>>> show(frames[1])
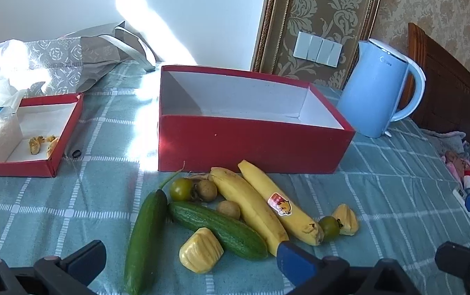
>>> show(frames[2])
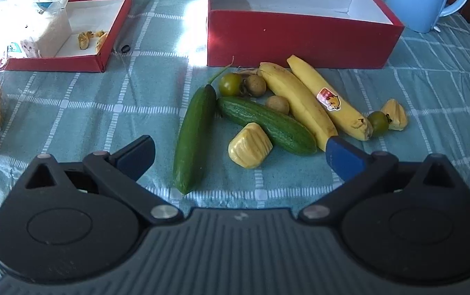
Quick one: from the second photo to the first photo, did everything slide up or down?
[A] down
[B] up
[A]
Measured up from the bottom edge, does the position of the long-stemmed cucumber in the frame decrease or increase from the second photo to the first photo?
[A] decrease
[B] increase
[A]
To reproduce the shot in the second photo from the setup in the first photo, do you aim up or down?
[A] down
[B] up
[A]
